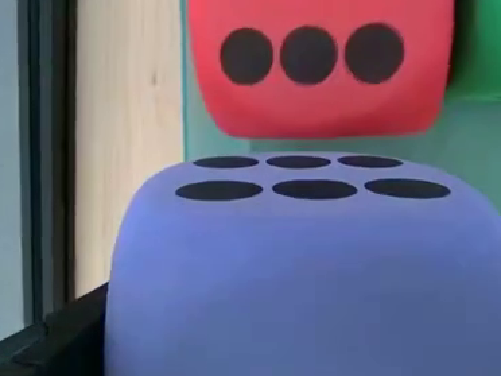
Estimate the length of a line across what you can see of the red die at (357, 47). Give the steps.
Real size: about 7.1 cm
Edges: (191, 47), (450, 47)
Size in pixels = 450 - 191 = 259 px
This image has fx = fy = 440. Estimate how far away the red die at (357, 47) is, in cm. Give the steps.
Depth = focal length * real size / size in pixels = 440 * 7.1 / 259 = 12.1 cm
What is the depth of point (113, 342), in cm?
6.8
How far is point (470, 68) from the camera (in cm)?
12.1
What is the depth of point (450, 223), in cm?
7.1
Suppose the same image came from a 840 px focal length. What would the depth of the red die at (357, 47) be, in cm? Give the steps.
Depth = focal length * real size / size in pixels = 840 * 7.1 / 259 = 23.0 cm
